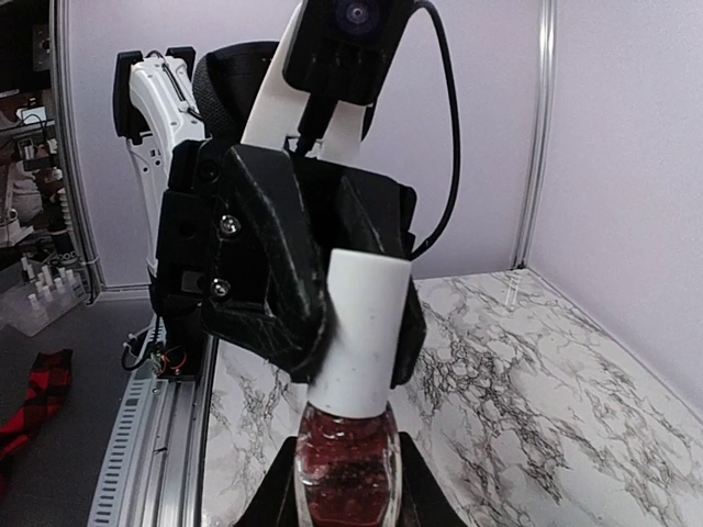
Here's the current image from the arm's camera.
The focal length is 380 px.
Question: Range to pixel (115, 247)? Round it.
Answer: 0.71m

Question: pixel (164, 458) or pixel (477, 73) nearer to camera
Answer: pixel (164, 458)

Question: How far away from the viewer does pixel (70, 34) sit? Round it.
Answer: 0.52m

